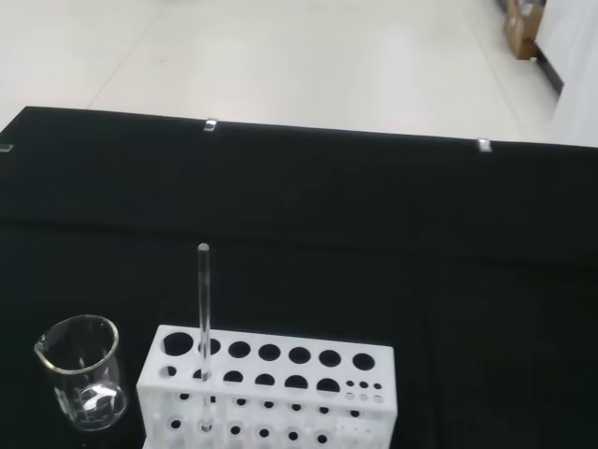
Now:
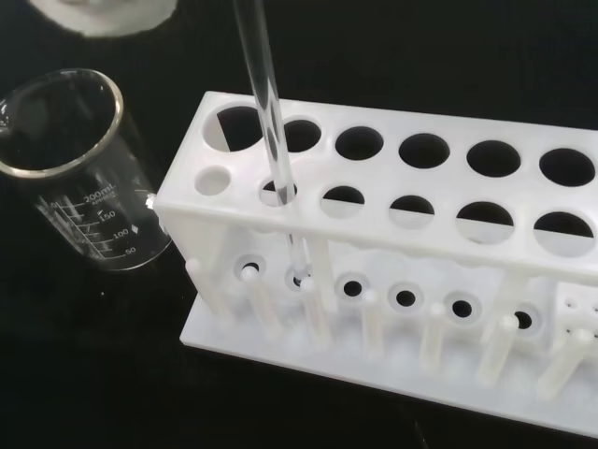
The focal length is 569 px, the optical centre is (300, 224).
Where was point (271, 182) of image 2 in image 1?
[199, 370]
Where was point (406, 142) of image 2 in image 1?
[261, 348]
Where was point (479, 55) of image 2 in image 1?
[299, 295]
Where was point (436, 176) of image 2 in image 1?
[275, 364]
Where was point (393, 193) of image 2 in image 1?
[256, 372]
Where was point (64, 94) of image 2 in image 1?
[78, 328]
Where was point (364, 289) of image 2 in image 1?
[242, 430]
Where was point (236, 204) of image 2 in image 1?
[181, 382]
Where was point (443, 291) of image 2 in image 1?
[283, 427]
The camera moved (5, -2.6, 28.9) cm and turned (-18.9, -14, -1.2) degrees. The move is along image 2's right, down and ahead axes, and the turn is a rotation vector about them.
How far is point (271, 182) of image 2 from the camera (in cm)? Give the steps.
Match in image 1: (199, 370)
Lens distortion: small
Without the rotation = (199, 370) rotated by (18.9, 14, 1.2) degrees = (340, 177)
Parallax in x = 340 - 271 = 69 px
Pixels from centre = 340 - 300 = 40 px
Depth = (focal length × move right - pixels from centre × move ahead) / parallax = (569 × 5 - 40 × 28.9) / 69 = (2845 - 1156) / 69 = 1689 / 69 = 24.5 cm
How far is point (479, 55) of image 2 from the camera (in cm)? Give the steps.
Match in image 1: (299, 295)
Lens distortion: small
Without the rotation = (299, 295) rotated by (18.9, 14, 1.2) degrees = (444, 105)
Parallax in y = 105 - 55 = 50 px
Pixels from centre = 105 - 224 = -119 px
Depth = (focal length × move down - pixels from centre × move ahead) / parallax = (569 × (-2.6) - (-119) × 28.9) / 50 = (-1479.4 - (-3439.1)) / 50 = 1959.7 / 50 = 39.2 cm
